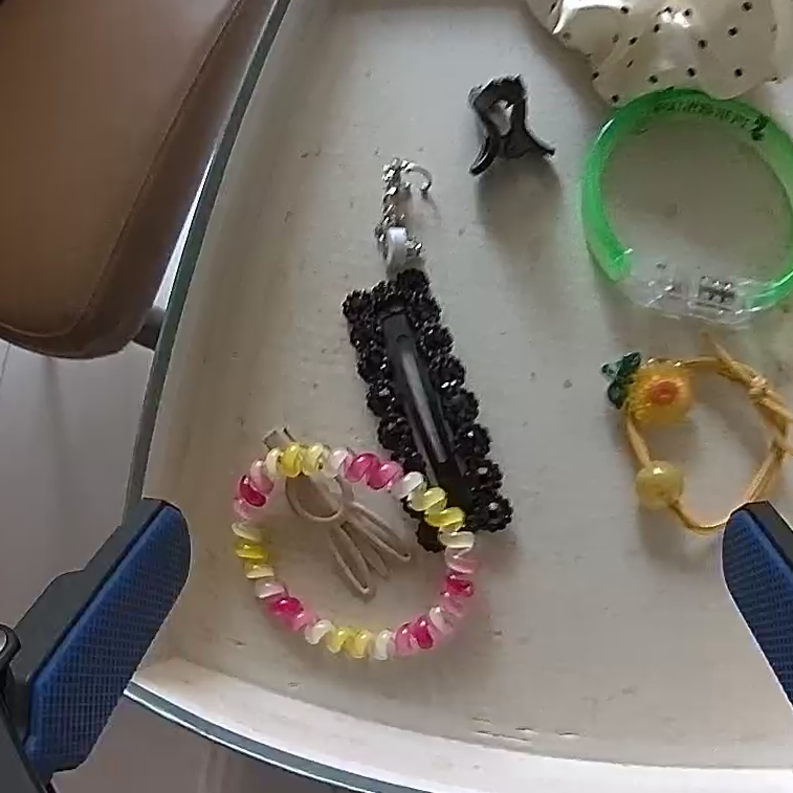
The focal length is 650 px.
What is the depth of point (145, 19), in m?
0.414
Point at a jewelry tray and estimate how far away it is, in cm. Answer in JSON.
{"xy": [602, 688], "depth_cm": 16.1}
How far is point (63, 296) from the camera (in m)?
0.366
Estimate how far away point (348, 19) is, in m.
0.229
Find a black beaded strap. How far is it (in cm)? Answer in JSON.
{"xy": [434, 434], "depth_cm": 17.6}
